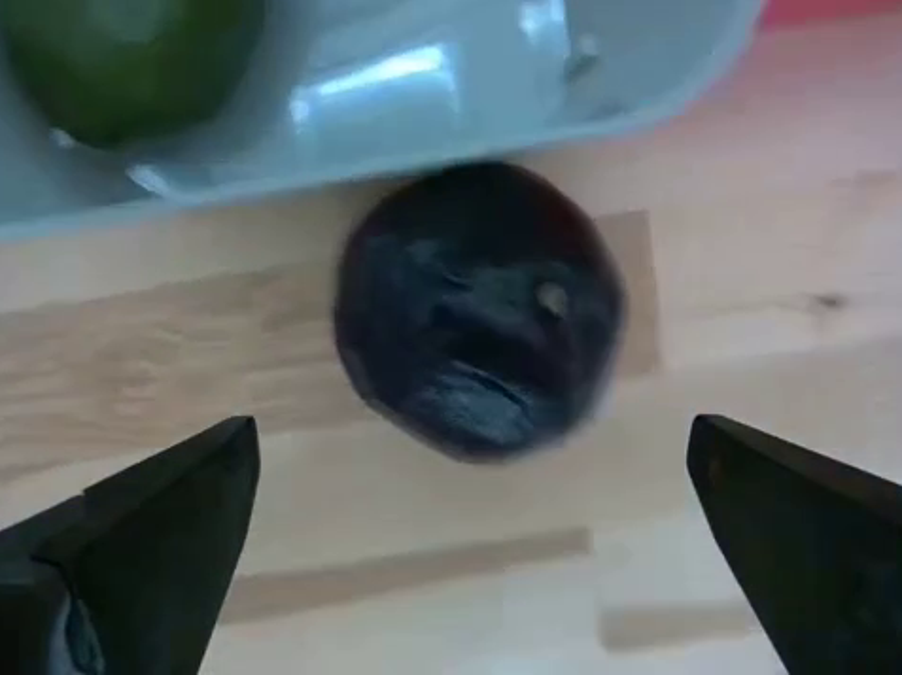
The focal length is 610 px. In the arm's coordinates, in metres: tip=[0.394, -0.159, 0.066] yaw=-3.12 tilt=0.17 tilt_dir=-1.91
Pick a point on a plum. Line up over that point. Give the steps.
Plum: pixel (481, 305)
Spot straight below the gripper: (464, 422)
Gap right in the picture ≈ 0.003 m
Gap up in the picture ≈ 0.024 m
Picture right, in the arm's axes = (cos(yaw), sin(yaw)) = (cos(-3.12), sin(-3.12)) = (-1.000, -0.022)
Picture up, in the arm's axes = (-sin(yaw), cos(yaw)) = (0.022, -1.000)
Move = gap right × picture right + gap up × picture up = 0.003 × (-1.000, -0.022) + 0.024 × (0.022, -1.000) = (-0.002, -0.024) m
New position = tip + move = (0.394, -0.159) + (-0.002, -0.024) = (0.392, -0.183) m
Distance to move = √((-0.002)² + (-0.024)²) = 0.024 m
Lined up before moving (within 0.02 m)? 0.024 ≥ 0.02, so no
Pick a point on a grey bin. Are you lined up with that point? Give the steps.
Grey bin: pixel (373, 108)
Spot straight below the gripper: (464, 422)
Gap right in the picture ≈ -0.018 m
Gap up in the picture ≈ 0.069 m
Picture right, in the arm's axes = (cos(yaw), sin(yaw)) = (cos(-3.12), sin(-3.12)) = (-1.000, -0.022)
Picture up, in the arm's axes = (-sin(yaw), cos(yaw)) = (0.022, -1.000)
Move = gap right × picture right + gap up × picture up = -0.018 × (-1.000, -0.022) + 0.069 × (0.022, -1.000) = (0.020, -0.069) m
New position = tip + move = (0.394, -0.159) + (0.020, -0.069) = (0.414, -0.228) m
Distance to move = √(0.020² + (-0.069)²) = 0.072 m
Lined up (within 0.02 m)? 0.072 ≥ 0.02, so no
